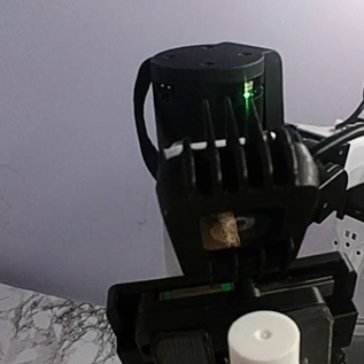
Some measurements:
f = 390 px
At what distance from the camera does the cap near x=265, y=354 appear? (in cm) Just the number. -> 6.9
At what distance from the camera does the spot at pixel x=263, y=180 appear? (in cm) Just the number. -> 7.9
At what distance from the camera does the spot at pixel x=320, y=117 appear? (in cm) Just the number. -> 64.2
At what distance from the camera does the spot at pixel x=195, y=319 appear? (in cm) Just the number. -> 13.3
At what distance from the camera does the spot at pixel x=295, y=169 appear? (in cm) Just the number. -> 8.1
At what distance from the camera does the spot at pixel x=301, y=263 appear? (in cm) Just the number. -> 14.9
